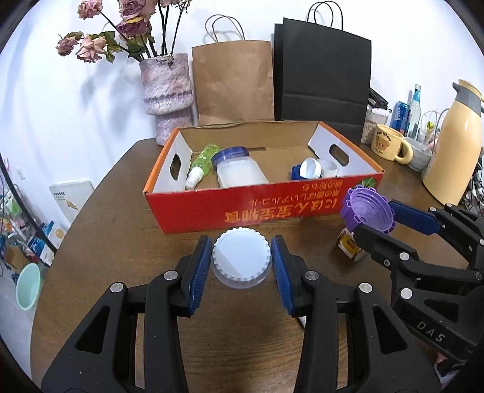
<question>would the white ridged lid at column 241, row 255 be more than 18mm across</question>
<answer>yes</answer>
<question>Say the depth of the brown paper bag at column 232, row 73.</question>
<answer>approximately 390mm</answer>
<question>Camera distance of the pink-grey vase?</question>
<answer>approximately 366mm</answer>
